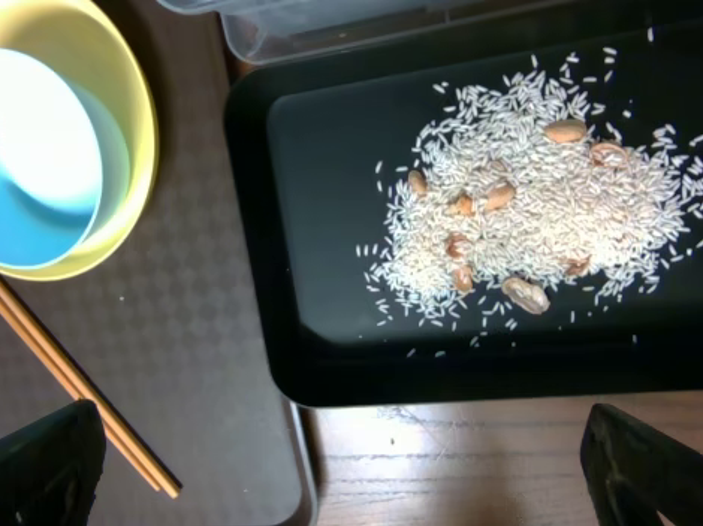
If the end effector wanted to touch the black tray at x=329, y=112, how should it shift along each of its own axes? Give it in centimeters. left by 0.5 cm / up by 3.6 cm / forward by 21.6 cm
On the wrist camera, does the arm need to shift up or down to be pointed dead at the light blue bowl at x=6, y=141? up
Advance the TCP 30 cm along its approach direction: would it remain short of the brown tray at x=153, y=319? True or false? false
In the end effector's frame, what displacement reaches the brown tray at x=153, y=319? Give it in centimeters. left by 12.5 cm / down by 9.7 cm / forward by 21.0 cm
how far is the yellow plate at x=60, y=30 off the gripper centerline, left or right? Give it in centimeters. left by 16.9 cm
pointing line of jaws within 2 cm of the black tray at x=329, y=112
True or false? false
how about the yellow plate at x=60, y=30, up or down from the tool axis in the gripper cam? up
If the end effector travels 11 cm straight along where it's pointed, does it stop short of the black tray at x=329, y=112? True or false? true
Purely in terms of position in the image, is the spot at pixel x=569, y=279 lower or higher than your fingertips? higher
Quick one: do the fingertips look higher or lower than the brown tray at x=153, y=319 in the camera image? lower
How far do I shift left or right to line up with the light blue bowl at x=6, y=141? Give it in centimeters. left by 21.4 cm
